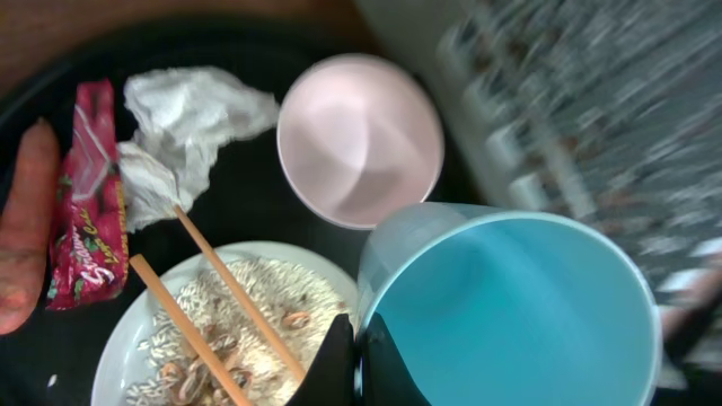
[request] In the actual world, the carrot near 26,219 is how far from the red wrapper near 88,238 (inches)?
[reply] 1.3 inches
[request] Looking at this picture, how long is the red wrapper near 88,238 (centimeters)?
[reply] 13.6 centimeters
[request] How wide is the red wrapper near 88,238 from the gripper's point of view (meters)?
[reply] 0.040 meters
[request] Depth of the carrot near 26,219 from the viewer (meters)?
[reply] 0.212 meters
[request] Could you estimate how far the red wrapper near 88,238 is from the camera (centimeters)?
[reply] 21.9 centimeters
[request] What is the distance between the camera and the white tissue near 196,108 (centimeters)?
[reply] 25.1 centimeters
